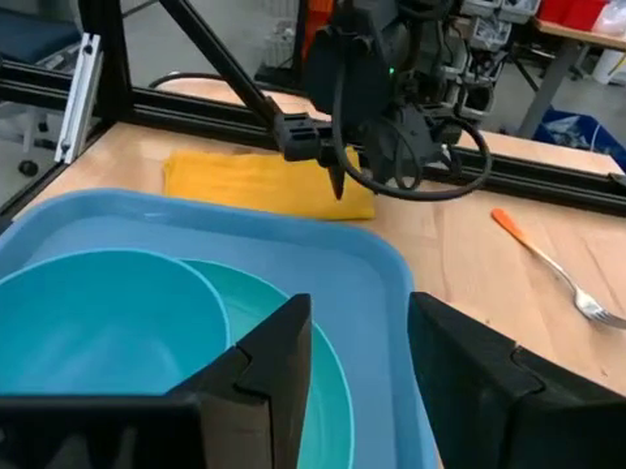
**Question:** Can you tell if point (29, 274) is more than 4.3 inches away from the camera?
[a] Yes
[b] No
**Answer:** a

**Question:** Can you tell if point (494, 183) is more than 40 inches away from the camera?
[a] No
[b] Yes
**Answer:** a

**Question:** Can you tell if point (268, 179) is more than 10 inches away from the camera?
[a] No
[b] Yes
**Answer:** b

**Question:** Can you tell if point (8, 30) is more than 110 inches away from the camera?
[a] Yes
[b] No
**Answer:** b

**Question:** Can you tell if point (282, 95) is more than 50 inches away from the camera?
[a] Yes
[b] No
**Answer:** b

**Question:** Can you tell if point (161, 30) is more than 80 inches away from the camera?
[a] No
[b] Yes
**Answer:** b

